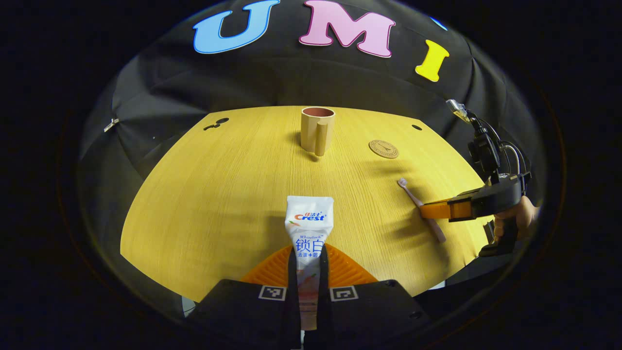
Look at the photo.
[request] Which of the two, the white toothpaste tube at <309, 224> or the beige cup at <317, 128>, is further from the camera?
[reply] The beige cup is deeper.
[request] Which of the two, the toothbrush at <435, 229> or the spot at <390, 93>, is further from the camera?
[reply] The spot at <390, 93> is deeper.
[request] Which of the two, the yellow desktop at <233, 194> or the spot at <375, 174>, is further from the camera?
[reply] The spot at <375, 174> is deeper.
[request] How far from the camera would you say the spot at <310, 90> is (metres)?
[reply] It's about 0.523 m away.
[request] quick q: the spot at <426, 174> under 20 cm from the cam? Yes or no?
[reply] no
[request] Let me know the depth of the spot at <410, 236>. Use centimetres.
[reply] Roughly 21.8 cm.
